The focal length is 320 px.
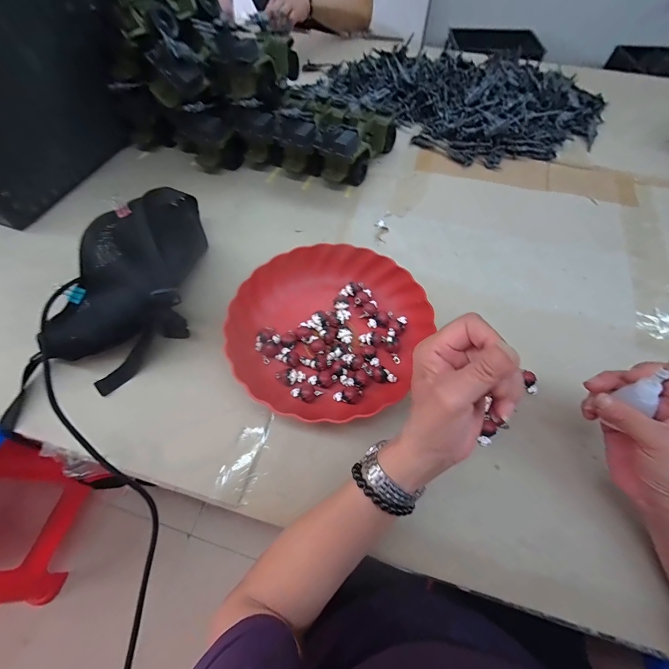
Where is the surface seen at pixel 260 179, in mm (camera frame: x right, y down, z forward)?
(-143, -300, 616)

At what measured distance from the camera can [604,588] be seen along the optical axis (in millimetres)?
300

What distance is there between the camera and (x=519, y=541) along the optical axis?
0.316 metres

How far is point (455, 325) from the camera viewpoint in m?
0.232

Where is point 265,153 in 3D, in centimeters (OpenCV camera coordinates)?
(-12.8, -33.4, 59.1)

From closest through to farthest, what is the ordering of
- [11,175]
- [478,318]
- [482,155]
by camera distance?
[478,318] → [11,175] → [482,155]

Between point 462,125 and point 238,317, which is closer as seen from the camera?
point 238,317

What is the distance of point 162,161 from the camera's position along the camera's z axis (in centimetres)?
63.3

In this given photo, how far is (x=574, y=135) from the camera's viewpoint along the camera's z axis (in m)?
0.656

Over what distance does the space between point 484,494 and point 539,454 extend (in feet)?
0.264

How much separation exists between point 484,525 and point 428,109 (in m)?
0.764

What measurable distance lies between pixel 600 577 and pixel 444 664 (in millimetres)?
185

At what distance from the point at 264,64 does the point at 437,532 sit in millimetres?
716

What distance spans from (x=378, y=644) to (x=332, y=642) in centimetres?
6.2

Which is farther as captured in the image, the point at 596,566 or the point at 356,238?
the point at 356,238

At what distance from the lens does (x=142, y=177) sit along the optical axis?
0.604 meters

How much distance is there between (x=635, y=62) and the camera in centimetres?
181.1

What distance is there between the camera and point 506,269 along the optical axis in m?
0.503

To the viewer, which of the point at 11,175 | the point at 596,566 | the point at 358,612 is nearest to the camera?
the point at 596,566

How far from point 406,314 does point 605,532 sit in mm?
302

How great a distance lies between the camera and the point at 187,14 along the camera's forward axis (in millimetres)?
514

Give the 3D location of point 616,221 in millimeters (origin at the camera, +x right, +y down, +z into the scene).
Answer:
(471, -189, 534)

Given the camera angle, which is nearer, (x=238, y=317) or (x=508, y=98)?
(x=238, y=317)
